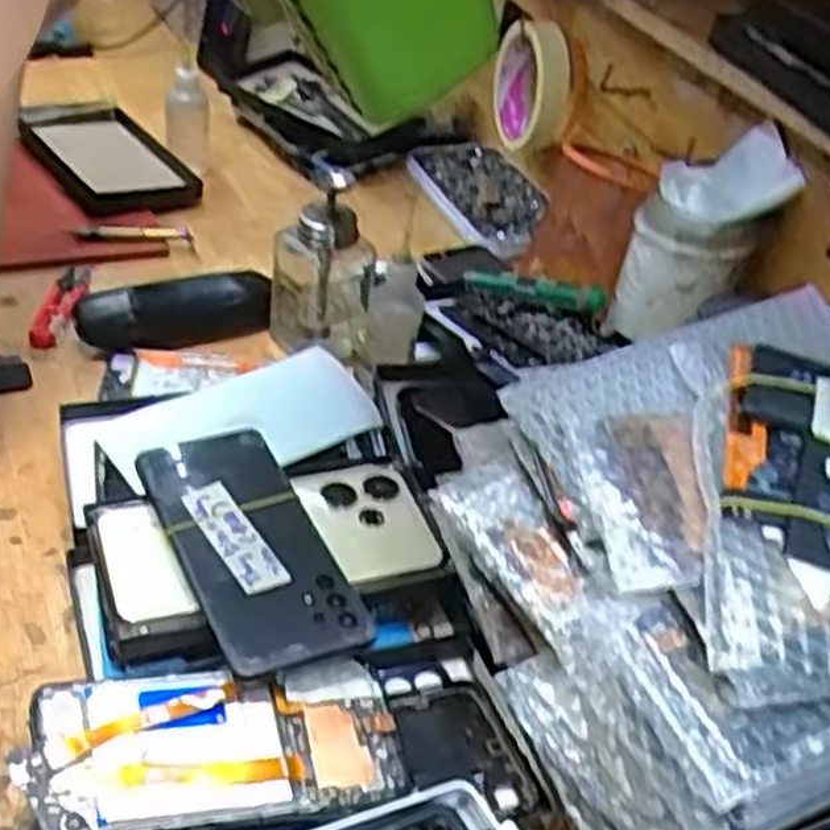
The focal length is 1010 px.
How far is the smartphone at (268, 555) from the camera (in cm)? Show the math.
Edge pixels: (201, 439), (308, 664)
Real size parallel to the image plane ≈ 12.6 cm
Size in pixels = √((308 − 201)² + (664 − 439)²) = 249 px
Distance from the camera = focal length × real size ÷ size in pixels = 1010 × 12.6 ÷ 249 = 51.1 cm
